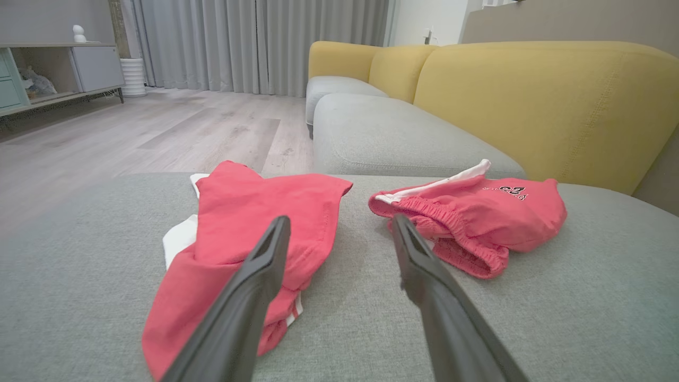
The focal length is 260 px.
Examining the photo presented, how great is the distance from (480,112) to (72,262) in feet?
3.79

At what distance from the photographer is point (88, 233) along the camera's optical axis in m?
0.26

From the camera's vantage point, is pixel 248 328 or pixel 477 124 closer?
pixel 248 328

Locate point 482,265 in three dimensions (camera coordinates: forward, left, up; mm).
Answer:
(246, -136, -60)

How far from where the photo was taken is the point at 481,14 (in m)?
1.46

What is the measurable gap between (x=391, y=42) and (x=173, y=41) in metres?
2.58

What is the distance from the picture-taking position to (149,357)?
0.503 feet

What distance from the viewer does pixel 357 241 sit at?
0.893ft

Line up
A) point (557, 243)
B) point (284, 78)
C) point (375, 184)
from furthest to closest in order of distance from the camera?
1. point (284, 78)
2. point (375, 184)
3. point (557, 243)

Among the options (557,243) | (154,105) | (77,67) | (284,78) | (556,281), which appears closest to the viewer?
(556,281)

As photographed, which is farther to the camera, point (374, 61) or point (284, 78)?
point (284, 78)

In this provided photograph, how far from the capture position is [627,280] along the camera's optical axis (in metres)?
0.26

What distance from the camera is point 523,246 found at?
9.94 inches

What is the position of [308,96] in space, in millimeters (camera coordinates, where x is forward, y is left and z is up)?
(1830, 221, 755)

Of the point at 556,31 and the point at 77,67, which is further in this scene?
the point at 77,67

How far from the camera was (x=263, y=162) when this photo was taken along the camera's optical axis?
1.41 m

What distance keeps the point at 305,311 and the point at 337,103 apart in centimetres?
114.5

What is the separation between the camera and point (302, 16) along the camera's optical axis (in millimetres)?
3049

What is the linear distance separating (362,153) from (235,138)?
4.392ft

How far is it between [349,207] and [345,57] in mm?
2636

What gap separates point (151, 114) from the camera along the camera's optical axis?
2034mm

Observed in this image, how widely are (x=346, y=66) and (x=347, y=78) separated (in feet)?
0.88

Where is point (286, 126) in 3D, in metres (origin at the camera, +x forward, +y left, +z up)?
(2.092, 0.436, 0.617)
